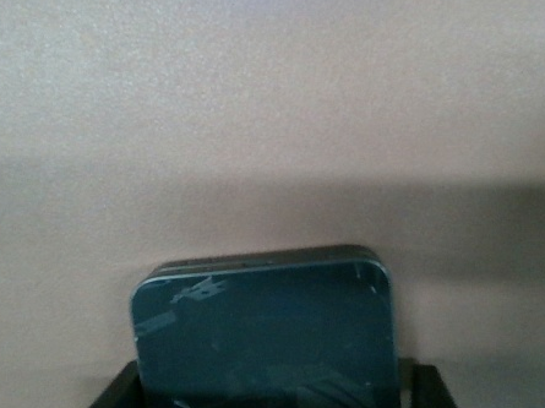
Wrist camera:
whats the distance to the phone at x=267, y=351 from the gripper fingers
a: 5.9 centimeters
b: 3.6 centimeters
b
